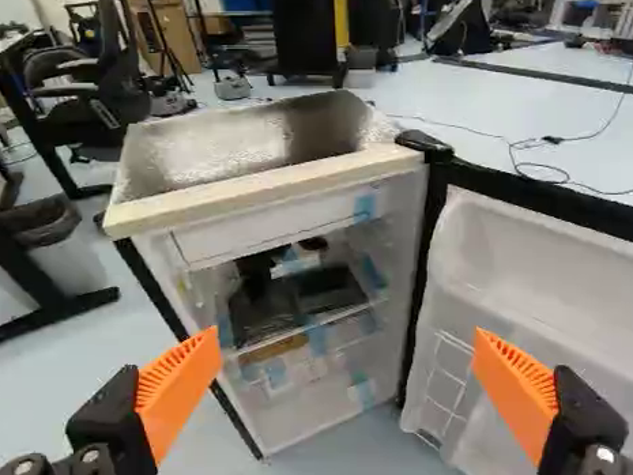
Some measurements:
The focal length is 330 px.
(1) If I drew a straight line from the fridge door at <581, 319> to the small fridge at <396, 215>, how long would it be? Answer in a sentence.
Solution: The fridge door at <581, 319> and the small fridge at <396, 215> sit about 33.6 cm from each other.
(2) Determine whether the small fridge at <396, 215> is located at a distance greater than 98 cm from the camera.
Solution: no
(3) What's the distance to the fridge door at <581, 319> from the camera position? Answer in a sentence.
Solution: Looking through the camera, the fridge door at <581, 319> is about 40.4 cm away.
